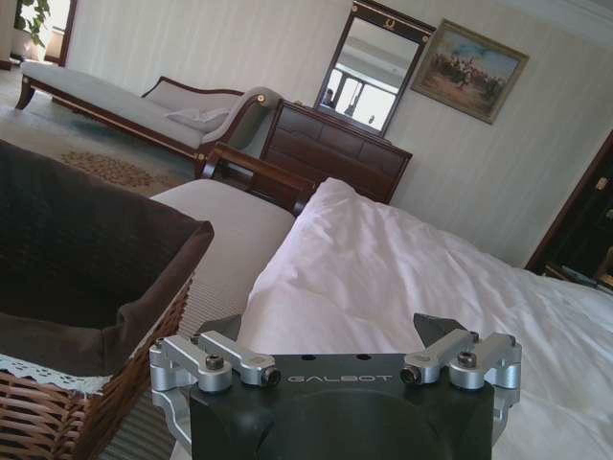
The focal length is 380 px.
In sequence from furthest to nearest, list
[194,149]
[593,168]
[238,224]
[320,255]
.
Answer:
[593,168] → [194,149] → [238,224] → [320,255]

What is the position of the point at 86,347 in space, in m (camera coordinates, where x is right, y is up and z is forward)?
(-0.159, -0.080, 0.270)

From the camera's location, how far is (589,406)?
60.6cm

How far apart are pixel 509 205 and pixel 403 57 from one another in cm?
167.0

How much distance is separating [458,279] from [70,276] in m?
0.85

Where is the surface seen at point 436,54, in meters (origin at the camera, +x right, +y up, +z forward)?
(1.109, 1.563, 3.237)

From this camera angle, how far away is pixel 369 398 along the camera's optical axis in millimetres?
120

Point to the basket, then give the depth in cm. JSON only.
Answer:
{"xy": [57, 411], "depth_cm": 29.0}

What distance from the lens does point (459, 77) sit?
128.82 inches

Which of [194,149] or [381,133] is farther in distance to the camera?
[381,133]

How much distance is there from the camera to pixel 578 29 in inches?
121.78

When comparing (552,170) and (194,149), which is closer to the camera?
(194,149)

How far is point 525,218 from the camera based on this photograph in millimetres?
3540

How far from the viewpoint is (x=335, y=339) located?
43.7 centimetres

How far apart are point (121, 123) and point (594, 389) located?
318.4 centimetres

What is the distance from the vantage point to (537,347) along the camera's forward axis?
30.39 inches

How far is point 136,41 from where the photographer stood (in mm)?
3411

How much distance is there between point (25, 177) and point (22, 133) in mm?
2559
